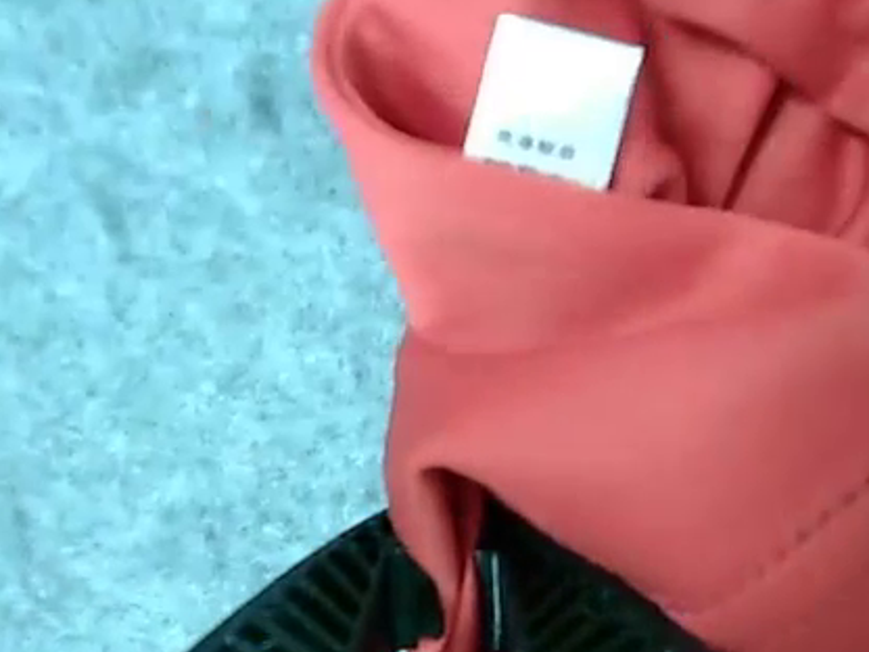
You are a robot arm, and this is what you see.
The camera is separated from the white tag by 0.10 meters.
